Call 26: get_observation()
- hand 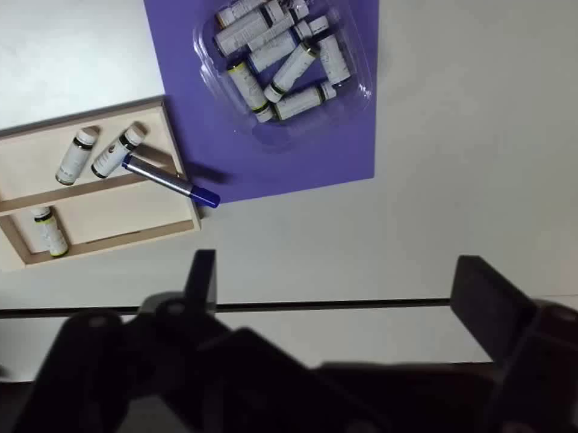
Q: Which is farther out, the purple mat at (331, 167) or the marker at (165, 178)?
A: purple mat
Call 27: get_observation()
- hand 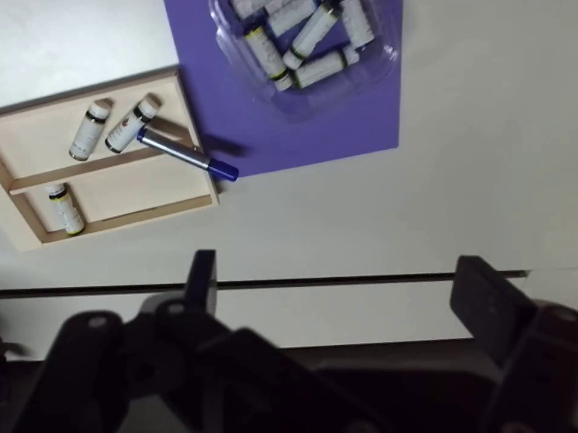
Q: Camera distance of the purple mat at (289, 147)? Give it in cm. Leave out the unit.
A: 59
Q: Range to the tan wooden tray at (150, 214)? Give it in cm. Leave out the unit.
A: 59
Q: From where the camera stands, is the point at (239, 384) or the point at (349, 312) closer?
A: point at (239, 384)
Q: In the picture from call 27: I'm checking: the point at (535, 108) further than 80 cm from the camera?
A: Nope.
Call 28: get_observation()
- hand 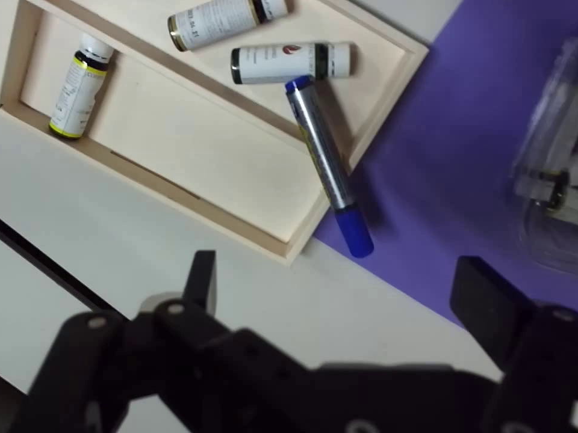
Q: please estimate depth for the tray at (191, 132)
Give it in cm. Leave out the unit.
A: 33
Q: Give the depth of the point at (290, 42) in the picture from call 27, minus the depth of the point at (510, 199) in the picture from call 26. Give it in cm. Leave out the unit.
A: -21
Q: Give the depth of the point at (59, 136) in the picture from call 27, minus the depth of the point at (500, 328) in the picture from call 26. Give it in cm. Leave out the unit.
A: 39
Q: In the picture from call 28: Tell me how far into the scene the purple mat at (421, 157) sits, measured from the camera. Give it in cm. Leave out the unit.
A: 33
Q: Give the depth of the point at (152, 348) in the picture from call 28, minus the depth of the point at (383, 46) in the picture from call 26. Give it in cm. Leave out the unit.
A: -43
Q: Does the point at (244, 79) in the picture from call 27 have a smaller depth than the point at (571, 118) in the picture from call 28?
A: Nope.
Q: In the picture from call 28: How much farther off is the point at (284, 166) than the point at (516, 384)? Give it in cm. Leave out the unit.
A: 25
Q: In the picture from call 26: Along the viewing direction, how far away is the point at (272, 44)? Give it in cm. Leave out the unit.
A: 49
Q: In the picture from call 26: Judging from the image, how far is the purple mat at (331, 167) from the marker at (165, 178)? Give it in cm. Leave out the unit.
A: 23
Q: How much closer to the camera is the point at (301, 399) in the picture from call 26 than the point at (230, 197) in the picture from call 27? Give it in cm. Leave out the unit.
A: 54
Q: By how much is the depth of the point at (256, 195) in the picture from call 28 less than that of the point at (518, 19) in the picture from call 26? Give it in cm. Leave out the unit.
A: 20
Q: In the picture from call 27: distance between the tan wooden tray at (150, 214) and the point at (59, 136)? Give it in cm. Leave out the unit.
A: 15
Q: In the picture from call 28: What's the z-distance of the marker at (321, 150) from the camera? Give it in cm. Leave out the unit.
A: 29
